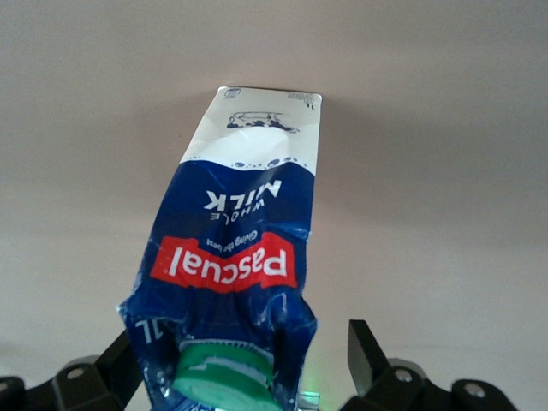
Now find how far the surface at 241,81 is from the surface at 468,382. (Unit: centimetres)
21.4 cm
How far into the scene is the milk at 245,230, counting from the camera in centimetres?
12.3 cm
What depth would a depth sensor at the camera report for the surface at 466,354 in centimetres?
43.8 cm
